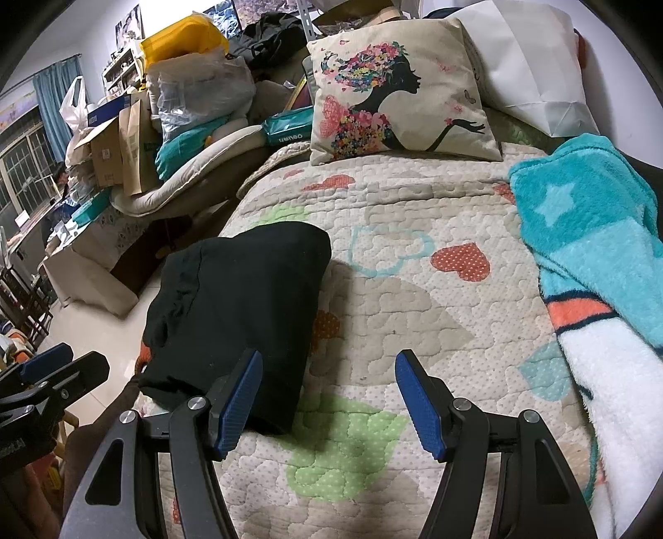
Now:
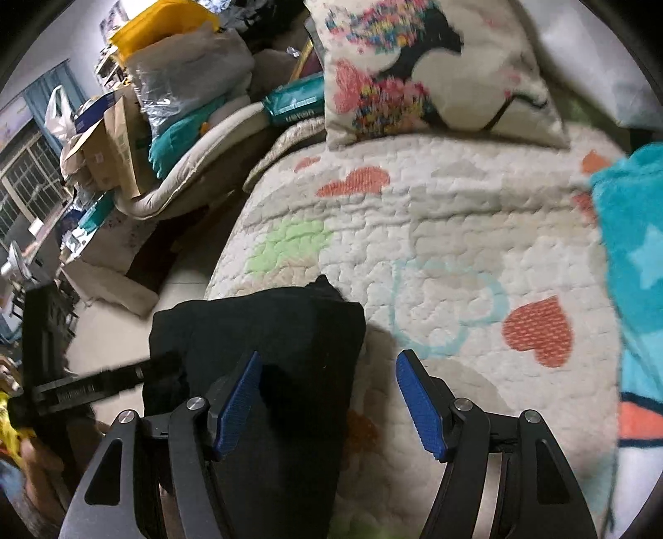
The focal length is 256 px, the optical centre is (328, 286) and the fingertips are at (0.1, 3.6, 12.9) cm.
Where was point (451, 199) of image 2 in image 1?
[397, 190]
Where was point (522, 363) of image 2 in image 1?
[447, 279]
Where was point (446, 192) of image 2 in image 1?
[393, 186]
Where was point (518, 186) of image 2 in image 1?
[447, 180]
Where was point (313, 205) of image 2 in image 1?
[297, 197]
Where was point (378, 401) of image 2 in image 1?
[340, 303]
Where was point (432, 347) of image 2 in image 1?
[378, 271]
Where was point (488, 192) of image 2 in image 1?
[424, 184]
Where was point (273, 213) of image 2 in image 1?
[265, 203]
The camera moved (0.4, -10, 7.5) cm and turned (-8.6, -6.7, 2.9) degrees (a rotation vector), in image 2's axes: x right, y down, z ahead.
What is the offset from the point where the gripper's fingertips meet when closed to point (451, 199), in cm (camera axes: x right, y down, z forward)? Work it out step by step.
Match in image 1: (397, 190)
Lens distortion: large, but it has little effect on this depth
Corrected for the turn = (397, 190) rotated by (8.6, 6.7, -2.9) degrees = (430, 133)
Parallax in y = 133 - 199 = -66 px
Pixels from centre = 133 - 286 = -153 px
Depth = (focal length * move down - pixels from centre * move ahead) / parallax = (256 * (-10) - (-153) * 7.5) / (-66) = (-2560 - (-1147.5)) / (-66) = -1412.5 / (-66) = 21.4 cm
Right of the camera ≈ 11.9 cm
Down from the camera ≈ -8.3 cm
Offset = (right, down, depth) - fingertips = (11.9, -8.3, 21.4) - (0.1, 3.6, 12.9) = (11.8, -11.9, 8.5) cm
Between the fingers? no
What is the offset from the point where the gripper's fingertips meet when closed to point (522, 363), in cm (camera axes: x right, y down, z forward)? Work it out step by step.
Match in image 1: (447, 279)
Lens distortion: too large to triangulate
Depth ≈ 13.4 cm
Right of the camera ≈ 13.6 cm
Down from the camera ≈ 5.4 cm
Offset = (right, down, depth) - fingertips = (13.6, 5.4, 13.4) - (0.1, 3.6, 12.9) = (13.5, 1.8, 0.5) cm
Between the fingers? no
